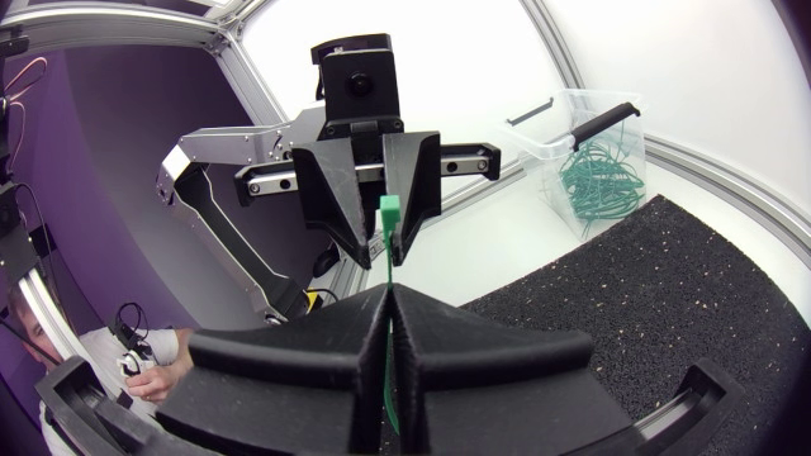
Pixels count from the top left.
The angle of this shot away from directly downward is 68°.
